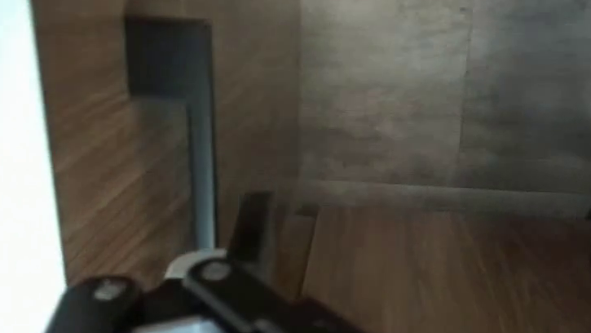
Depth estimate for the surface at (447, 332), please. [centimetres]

63.6 centimeters.

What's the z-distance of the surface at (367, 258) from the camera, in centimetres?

79.6 centimeters.

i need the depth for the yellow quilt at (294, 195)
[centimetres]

I don't see any yellow quilt in this image.

